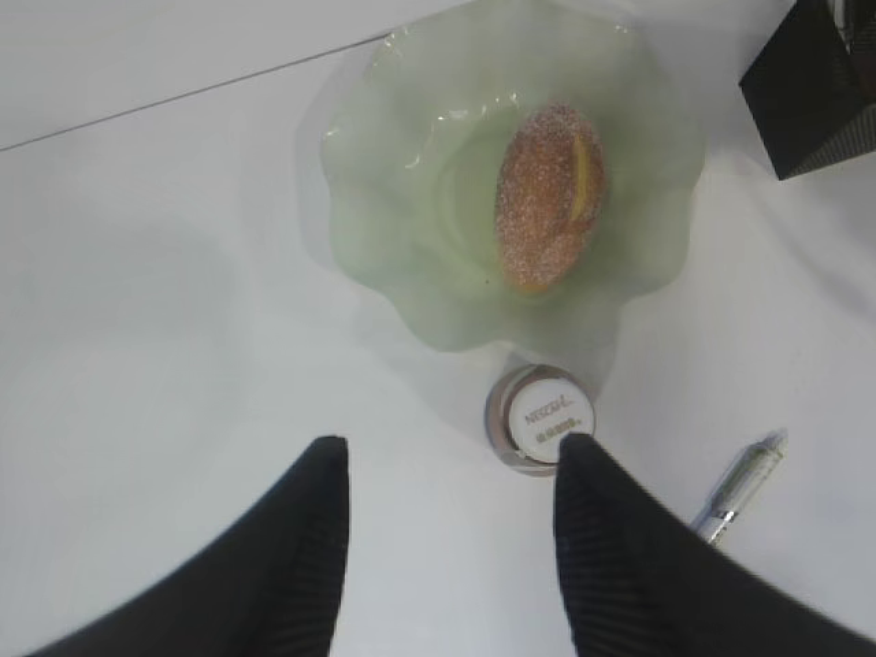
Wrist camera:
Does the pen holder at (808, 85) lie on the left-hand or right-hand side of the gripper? The answer is right.
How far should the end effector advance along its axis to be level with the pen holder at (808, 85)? 28.5 cm.
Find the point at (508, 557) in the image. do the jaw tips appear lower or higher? The jaw tips are higher in the image.
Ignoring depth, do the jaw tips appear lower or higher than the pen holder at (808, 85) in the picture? In the picture, the jaw tips appear lower than the pen holder at (808, 85).
